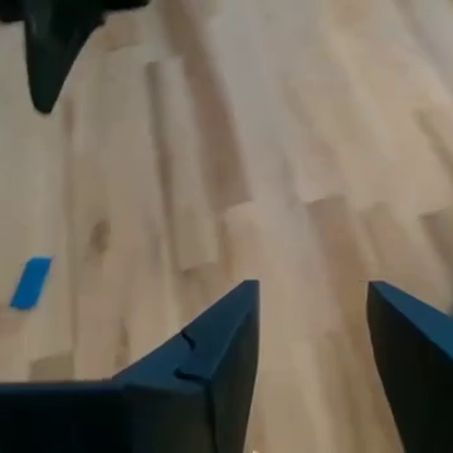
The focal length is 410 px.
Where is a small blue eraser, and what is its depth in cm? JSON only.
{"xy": [37, 268], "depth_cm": 37.5}
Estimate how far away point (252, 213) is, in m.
0.375
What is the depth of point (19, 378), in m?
0.333
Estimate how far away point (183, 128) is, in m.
0.432
